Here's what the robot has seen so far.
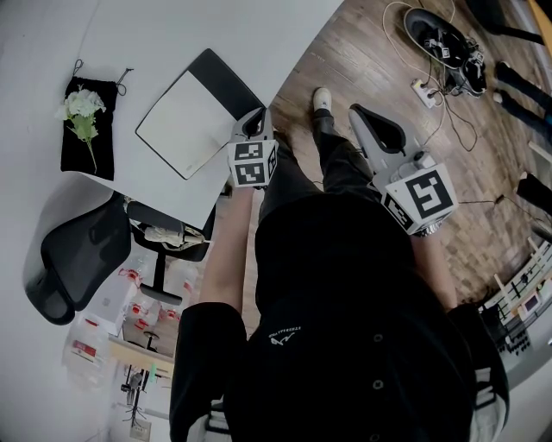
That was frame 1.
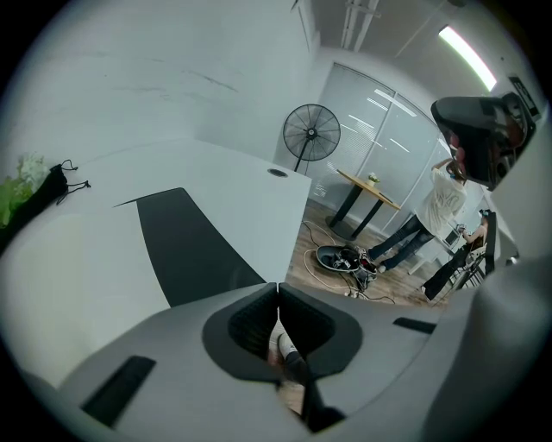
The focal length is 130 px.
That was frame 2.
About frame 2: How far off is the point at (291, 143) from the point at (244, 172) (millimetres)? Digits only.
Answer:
1680
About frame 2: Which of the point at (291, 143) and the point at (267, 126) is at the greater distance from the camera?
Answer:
point at (291, 143)
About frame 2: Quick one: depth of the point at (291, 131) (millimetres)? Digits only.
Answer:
1575
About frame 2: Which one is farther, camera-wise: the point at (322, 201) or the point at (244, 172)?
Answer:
point at (322, 201)
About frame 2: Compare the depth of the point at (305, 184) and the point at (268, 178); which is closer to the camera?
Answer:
point at (268, 178)
